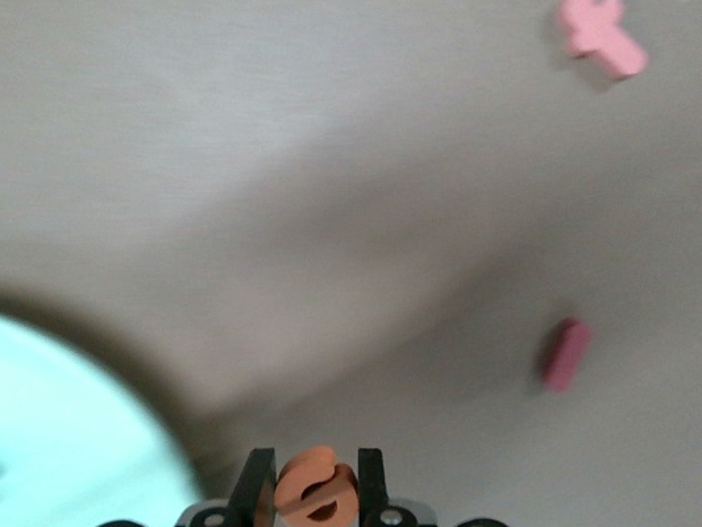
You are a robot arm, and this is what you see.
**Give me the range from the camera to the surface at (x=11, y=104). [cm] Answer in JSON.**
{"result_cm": 16.4}

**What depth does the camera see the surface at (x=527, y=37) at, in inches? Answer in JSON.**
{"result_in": 6.6}

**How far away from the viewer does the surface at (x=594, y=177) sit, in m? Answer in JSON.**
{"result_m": 0.177}

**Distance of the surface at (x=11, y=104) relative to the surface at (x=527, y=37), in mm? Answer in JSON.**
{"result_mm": 168}

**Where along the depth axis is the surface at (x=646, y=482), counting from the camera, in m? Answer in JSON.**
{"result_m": 0.203}

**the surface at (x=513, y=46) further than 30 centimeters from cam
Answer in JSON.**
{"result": false}

